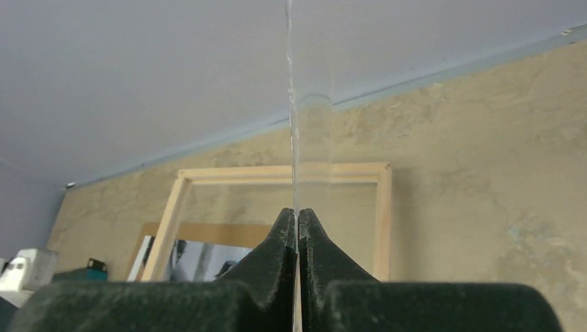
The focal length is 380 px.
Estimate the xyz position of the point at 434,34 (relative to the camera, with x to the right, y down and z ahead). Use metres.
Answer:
(0.203, -0.189, 0.539)

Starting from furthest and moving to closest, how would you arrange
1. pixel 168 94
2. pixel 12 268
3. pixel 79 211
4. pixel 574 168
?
pixel 79 211, pixel 168 94, pixel 574 168, pixel 12 268

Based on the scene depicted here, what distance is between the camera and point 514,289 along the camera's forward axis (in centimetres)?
3.3

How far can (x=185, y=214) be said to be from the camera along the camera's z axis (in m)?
0.704

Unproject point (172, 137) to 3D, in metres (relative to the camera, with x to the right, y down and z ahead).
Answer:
(-0.247, -0.058, 0.775)

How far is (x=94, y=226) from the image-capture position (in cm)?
82.3

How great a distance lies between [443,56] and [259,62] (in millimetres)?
283

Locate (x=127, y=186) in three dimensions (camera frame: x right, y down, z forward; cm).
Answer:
(-36.6, 4.6, 83.3)

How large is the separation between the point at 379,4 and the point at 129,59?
0.391m

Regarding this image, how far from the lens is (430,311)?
1.26 inches

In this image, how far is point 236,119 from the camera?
72.0cm

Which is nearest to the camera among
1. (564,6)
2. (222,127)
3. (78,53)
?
(564,6)

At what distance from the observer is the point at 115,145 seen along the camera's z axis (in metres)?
0.810

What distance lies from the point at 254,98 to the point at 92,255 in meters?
0.475

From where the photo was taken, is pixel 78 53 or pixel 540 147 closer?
pixel 540 147

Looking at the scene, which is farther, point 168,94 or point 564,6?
point 168,94

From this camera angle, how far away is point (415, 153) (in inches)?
21.26

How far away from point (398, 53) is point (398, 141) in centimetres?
13.5

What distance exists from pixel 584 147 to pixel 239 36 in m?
0.474

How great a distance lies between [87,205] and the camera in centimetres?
87.3

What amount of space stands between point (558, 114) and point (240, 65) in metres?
0.454

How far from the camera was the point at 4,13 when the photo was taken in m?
0.544

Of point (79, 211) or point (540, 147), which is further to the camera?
point (79, 211)
